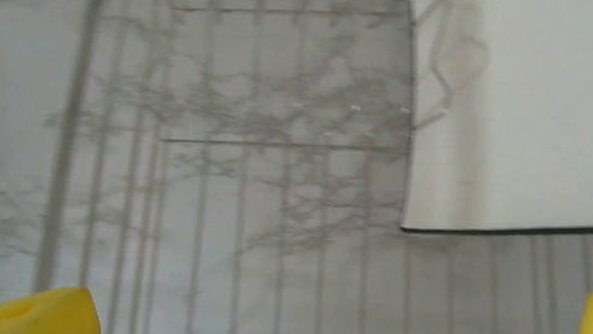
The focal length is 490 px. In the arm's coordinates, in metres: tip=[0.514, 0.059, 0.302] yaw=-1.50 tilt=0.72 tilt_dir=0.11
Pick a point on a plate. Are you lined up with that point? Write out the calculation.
Plate: pixel (573, 46)
Where the gripper would land, going straight down: (353, 281)
Offset right in the picture ≈ 0.110 m
Offset up in the picture ≈ 0.113 m
Picture right, in the arm's axes = (cos(yaw), sin(yaw)) = (cos(-1.50), sin(-1.50)) = (0.071, -0.997)
Picture up, in the arm's axes = (-sin(yaw), cos(yaw)) = (0.997, 0.071)
Move = offset right × picture right + offset up × picture up = 0.110 × (0.071, -0.997) + 0.113 × (0.997, 0.071) = (0.120, -0.102) m
New position = tip + move = (0.514, 0.059) + (0.120, -0.102) = (0.634, -0.043) m
Length of the move = √(0.120² + (-0.102)²) = 0.157 m
Lined up (within 0.02 m)? 0.157 ≥ 0.02, so no
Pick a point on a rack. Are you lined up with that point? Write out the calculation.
Rack: pixel (126, 71)
Where the gripper would land, going straight down: (353, 281)
Offset right in the picture ≈ -0.191 m
Offset up in the picture ≈ 0.168 m
Picture right, in the arm's axes = (cos(yaw), sin(yaw)) = (cos(-1.50), sin(-1.50)) = (0.071, -0.997)
Picture up, in the arm's axes = (-sin(yaw), cos(yaw)) = (0.997, 0.071)
Move = offset right × picture right + offset up × picture up = -0.191 × (0.071, -0.997) + 0.168 × (0.997, 0.071) = (0.154, 0.202) m
New position = tip + move = (0.514, 0.059) + (0.154, 0.202) = (0.668, 0.261) m
Length of the move = √(0.154² + 0.202²) = 0.254 m
Lined up (within 0.02 m)? 0.254 ≥ 0.02, so no
